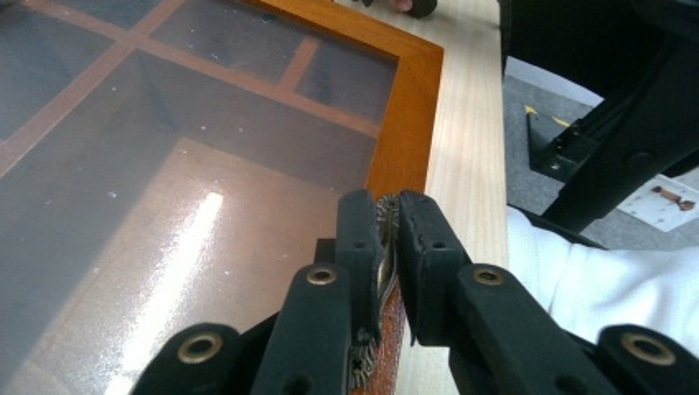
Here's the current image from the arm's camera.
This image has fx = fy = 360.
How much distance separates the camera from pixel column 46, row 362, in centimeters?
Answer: approx. 10.6 cm
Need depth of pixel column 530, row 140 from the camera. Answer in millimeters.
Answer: approx. 1502 mm
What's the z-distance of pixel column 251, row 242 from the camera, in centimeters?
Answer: approx. 16.7 cm
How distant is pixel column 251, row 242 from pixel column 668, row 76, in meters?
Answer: approx. 0.375 m
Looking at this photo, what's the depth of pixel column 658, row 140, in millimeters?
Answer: approx. 356 mm
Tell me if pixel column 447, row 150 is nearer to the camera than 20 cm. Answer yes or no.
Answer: no
